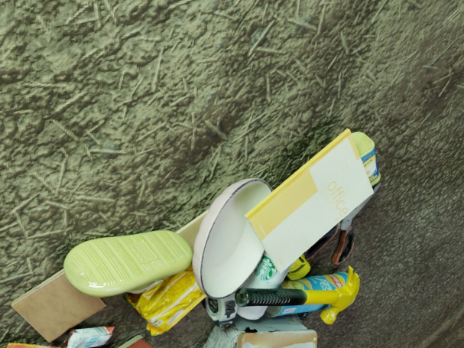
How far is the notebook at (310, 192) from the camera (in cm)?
108.1
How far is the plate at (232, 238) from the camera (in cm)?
104.9
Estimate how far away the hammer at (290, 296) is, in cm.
122.2
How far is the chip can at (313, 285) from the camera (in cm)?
134.9
